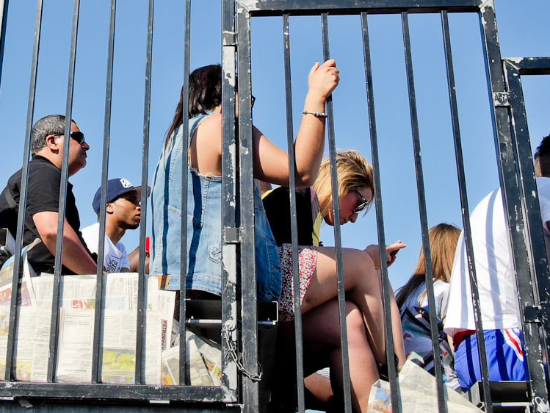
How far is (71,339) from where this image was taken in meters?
2.87

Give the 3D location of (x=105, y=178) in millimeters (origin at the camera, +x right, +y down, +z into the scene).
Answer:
(-547, -90, 2920)

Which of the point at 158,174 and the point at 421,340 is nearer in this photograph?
the point at 158,174

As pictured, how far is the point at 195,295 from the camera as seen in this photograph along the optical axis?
3052 mm

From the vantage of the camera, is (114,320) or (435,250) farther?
(435,250)

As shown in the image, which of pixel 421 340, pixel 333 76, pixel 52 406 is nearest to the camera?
pixel 52 406

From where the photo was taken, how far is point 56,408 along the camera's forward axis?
2774mm

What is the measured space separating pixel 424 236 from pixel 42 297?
1259 millimetres

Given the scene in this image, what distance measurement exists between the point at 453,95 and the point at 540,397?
1.02 metres

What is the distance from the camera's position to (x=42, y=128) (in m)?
4.22

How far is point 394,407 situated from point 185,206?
883 millimetres

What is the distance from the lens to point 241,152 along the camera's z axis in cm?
303

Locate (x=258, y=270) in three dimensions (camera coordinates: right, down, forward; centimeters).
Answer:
(-6, 21, 306)

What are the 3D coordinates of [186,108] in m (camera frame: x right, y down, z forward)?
(-0.29, -0.32, 2.99)

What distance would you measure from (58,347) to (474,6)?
1857 millimetres

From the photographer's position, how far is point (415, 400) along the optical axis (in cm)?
299

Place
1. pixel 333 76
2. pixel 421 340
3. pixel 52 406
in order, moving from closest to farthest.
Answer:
pixel 52 406, pixel 333 76, pixel 421 340

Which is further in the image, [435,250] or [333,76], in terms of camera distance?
[435,250]

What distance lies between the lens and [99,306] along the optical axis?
2.85 metres

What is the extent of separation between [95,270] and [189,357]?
94cm

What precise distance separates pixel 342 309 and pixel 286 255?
594mm

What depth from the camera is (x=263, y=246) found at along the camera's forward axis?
3162 mm

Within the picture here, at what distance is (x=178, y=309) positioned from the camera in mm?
3063
